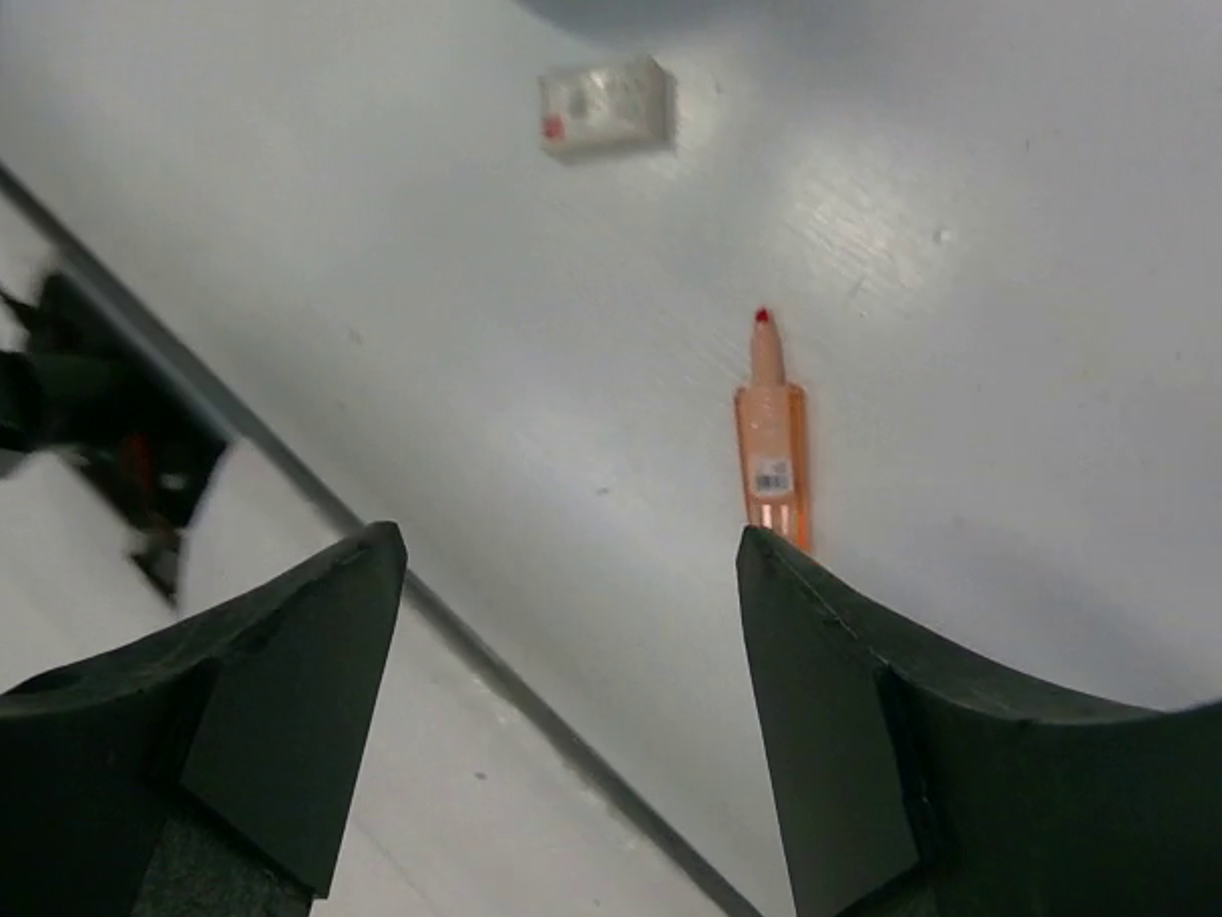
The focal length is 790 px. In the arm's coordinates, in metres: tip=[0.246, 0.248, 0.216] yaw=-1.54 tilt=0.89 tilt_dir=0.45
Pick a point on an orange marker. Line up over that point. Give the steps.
Orange marker: at (768, 407)
Spot straight below the gripper: (798, 458)
Error right in the image ≈ -0.011 m
Error up in the image ≈ 0.020 m
Image right, in the arm's axes = (cos(yaw), sin(yaw)) = (cos(-1.54), sin(-1.54)) = (0.031, -1.000)
Image up, in the arm's axes = (-sin(yaw), cos(yaw)) = (1.000, 0.031)
Move = error right * image right + error up * image up = -0.011 * (0.031, -1.000) + 0.020 * (1.000, 0.031) = (0.020, 0.012) m
Goal = tip + move = (0.246, 0.248) + (0.020, 0.012) = (0.266, 0.260) m
Length of the move = sqrt(0.020^2 + 0.012^2) = 0.023 m
Lined up before the move (within 0.02 m)? 0.023 >= 0.02, so no
